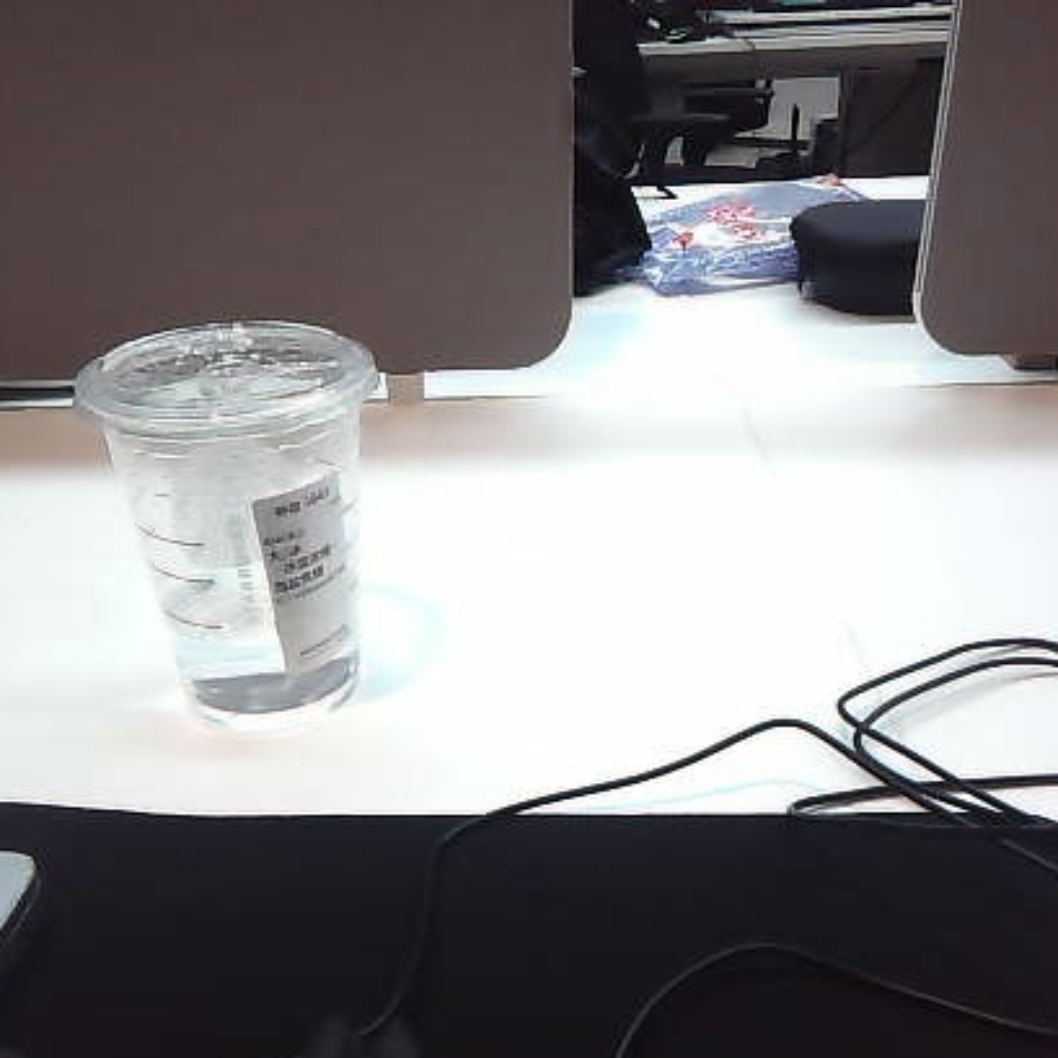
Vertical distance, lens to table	230 millimetres
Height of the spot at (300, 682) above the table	18 millimetres
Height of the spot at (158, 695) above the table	0 millimetres
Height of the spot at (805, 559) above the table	0 millimetres
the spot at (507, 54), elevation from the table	190 millimetres
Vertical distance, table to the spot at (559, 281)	73 millimetres
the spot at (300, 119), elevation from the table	163 millimetres
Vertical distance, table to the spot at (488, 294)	67 millimetres
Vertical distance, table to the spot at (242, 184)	132 millimetres
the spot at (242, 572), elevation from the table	64 millimetres
